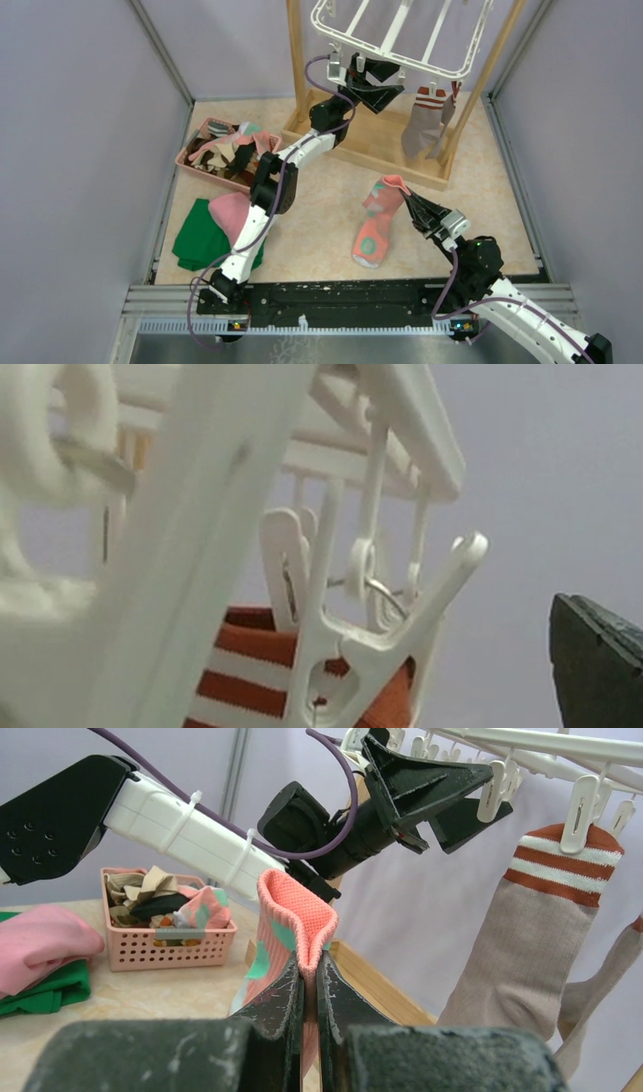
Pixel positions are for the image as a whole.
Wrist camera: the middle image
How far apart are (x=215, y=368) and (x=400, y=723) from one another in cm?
15.1

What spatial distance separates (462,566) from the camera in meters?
0.15

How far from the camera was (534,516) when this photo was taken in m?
0.64

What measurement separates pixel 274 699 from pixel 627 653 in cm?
16.8

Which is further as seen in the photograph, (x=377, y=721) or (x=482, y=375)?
(x=482, y=375)

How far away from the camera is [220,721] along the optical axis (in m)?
0.28

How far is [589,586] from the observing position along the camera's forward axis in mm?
648

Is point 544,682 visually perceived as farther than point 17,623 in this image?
Yes

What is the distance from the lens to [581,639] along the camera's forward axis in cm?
12.9

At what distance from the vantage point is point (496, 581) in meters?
0.64

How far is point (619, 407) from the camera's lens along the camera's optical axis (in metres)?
0.64

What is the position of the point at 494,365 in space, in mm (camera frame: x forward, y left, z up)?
(620, -135, 142)

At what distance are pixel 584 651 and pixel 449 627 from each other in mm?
512

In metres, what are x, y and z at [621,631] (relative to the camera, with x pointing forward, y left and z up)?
(0.119, -0.044, -0.012)

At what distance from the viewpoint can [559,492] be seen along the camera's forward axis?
2.092 ft

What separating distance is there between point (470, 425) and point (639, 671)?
532 mm

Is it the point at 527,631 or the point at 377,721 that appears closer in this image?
the point at 377,721
